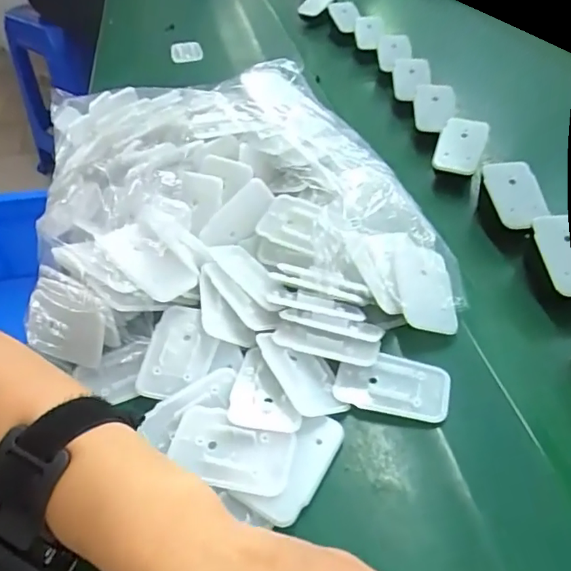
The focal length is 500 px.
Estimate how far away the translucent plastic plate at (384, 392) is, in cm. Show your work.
Edge pixels: (337, 372), (450, 395)
Real size ≈ 7.3 cm
Size in pixels = √((450 − 337)² + (395 − 372)²) = 115 px
Depth = focal length × real size / size in pixels = 500 × 7.3 / 115 = 31.7 cm
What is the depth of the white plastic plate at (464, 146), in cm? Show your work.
Edge pixels: (469, 119), (453, 173)
Real size ≈ 5.3 cm
Size in pixels = √((469 − 453)² + (173 − 119)²) = 56 px
Depth = focal length × real size / size in pixels = 500 × 5.3 / 56 = 47.3 cm
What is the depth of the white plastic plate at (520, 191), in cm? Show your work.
Edge pixels: (500, 162), (530, 227)
Real size ≈ 6.0 cm
Size in pixels = √((530 − 500)² + (227 − 162)²) = 72 px
Depth = focal length × real size / size in pixels = 500 × 6.0 / 72 = 41.7 cm
